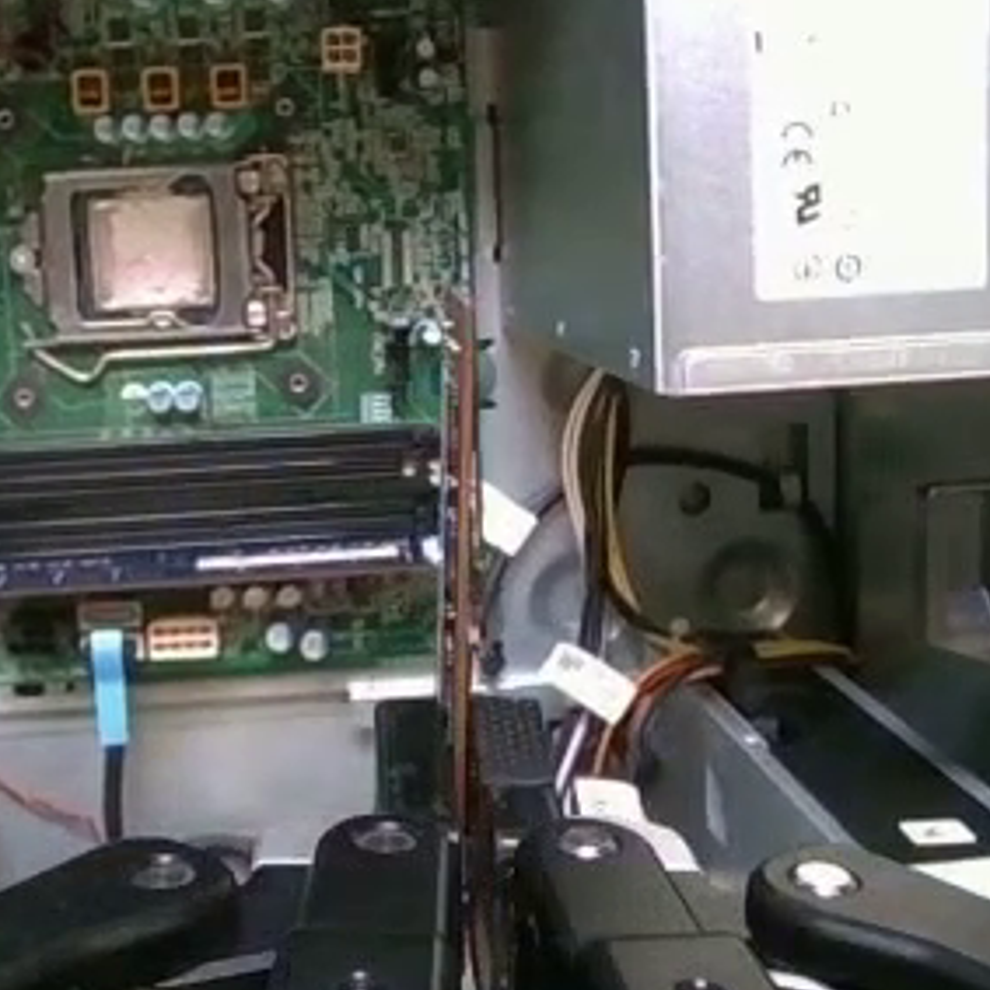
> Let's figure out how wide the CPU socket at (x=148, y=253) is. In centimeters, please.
4.7
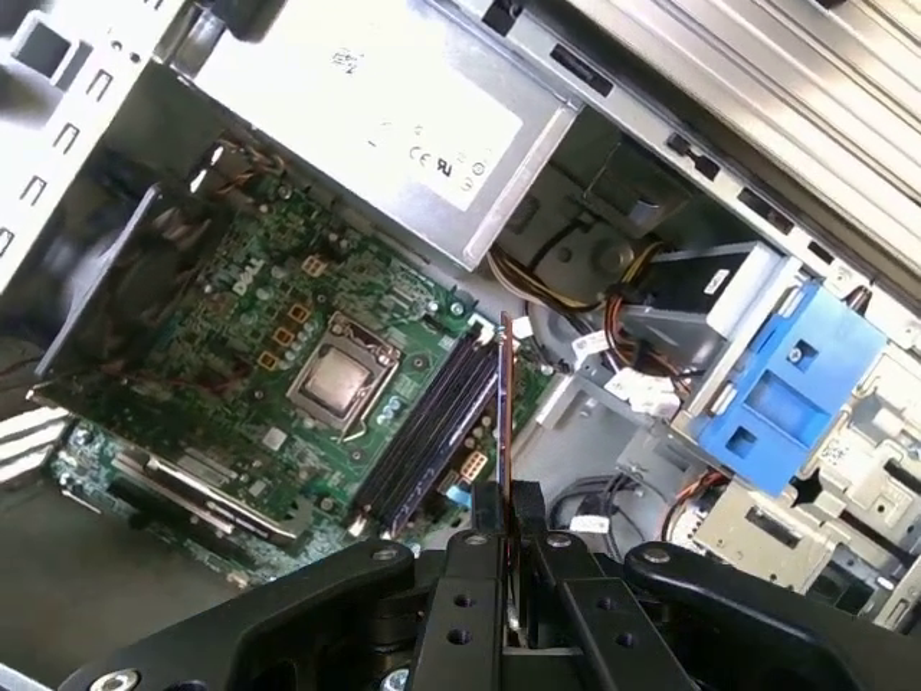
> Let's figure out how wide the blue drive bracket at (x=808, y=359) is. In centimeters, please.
4.5
